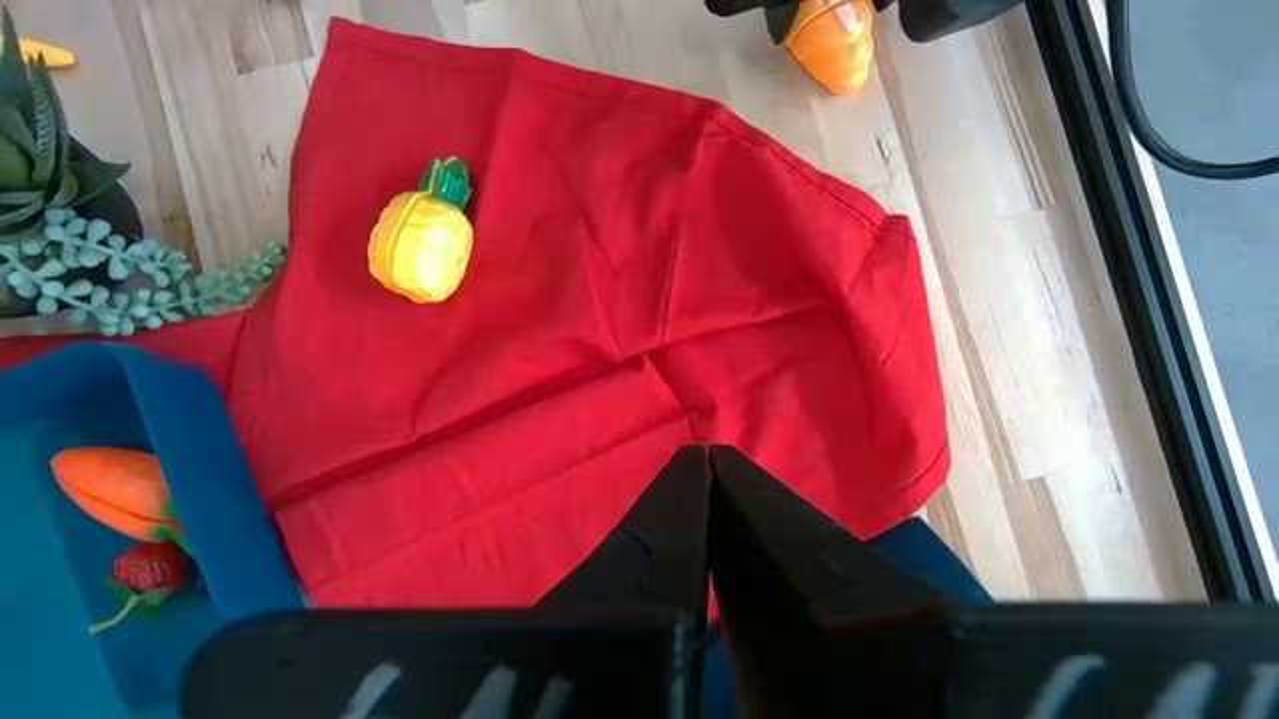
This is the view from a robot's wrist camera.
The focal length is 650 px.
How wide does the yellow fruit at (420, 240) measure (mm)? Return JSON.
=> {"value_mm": 45}
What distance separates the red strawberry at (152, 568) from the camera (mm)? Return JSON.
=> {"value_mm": 318}
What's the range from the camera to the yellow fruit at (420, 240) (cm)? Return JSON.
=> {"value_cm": 31.8}
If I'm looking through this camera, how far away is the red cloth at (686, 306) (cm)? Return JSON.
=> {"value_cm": 35.0}
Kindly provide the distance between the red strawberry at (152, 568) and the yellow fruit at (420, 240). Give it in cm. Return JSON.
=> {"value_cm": 21.0}
